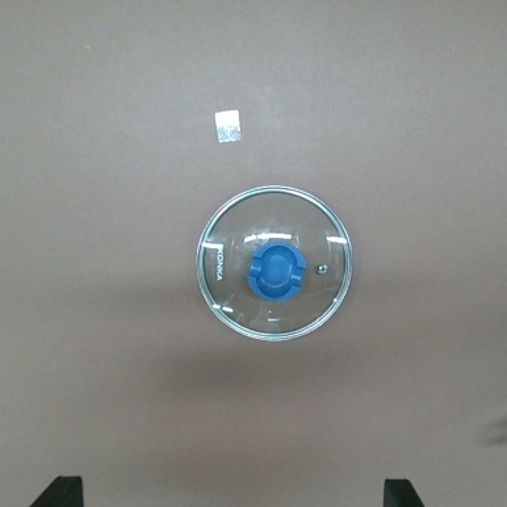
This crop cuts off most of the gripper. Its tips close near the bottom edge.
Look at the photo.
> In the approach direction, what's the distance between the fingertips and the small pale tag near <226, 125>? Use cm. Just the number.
38.2
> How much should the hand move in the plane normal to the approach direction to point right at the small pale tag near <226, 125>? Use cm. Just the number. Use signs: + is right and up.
-3.3, 20.6
